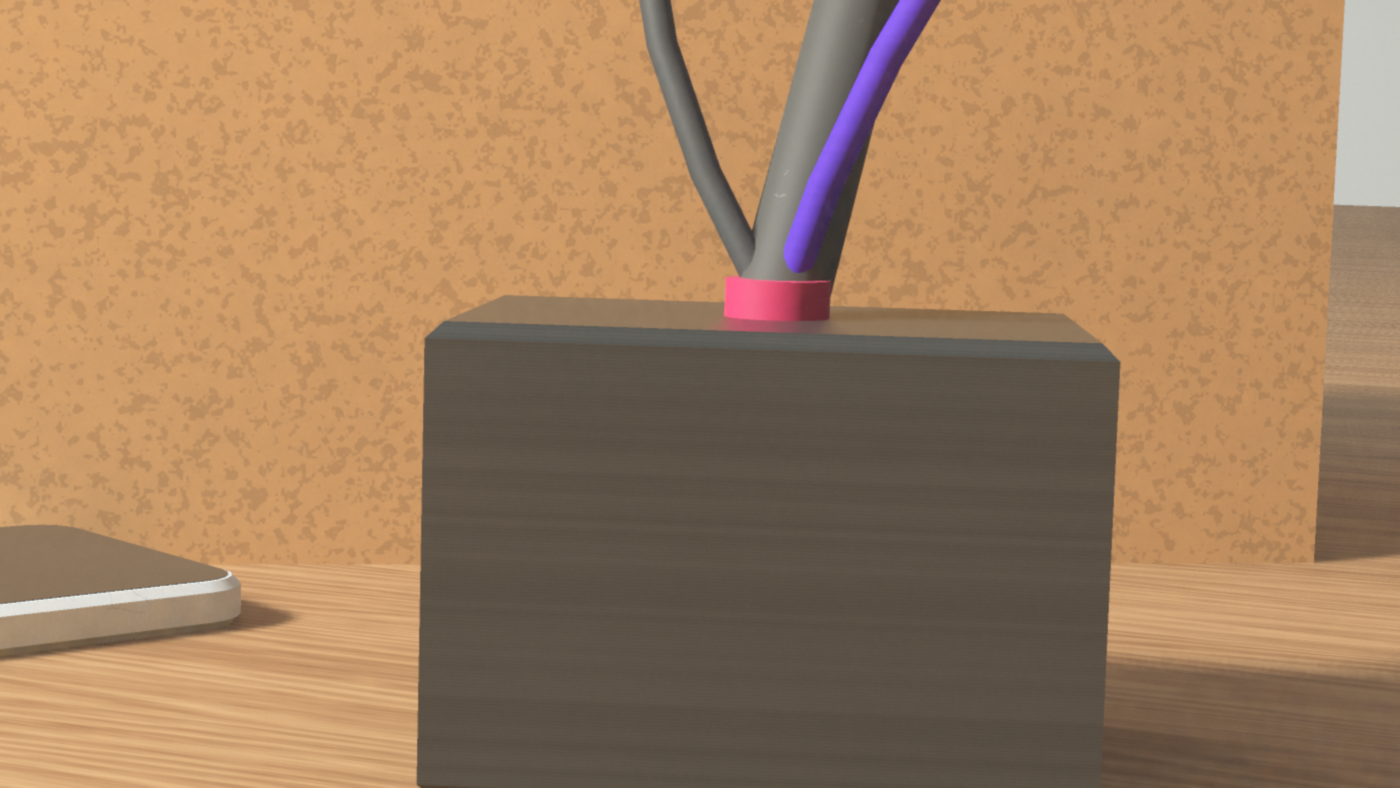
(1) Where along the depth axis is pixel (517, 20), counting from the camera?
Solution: Roughly 46.0 cm from the viewpoint.
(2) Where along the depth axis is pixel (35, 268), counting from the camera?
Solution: Roughly 44.9 cm from the viewpoint.
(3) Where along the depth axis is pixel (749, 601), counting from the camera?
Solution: Roughly 29.6 cm from the viewpoint.
